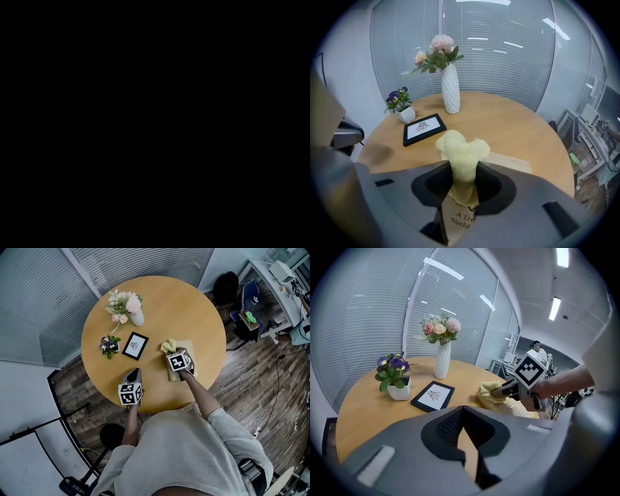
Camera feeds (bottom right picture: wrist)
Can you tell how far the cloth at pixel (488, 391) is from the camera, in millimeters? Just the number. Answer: 264
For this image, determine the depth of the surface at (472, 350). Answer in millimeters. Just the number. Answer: 1151
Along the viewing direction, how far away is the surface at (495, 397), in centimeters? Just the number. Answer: 25.3
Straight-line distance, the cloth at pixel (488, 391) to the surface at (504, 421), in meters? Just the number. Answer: 0.211
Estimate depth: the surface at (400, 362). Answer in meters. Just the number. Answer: 0.161
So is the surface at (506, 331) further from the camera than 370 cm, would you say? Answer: No
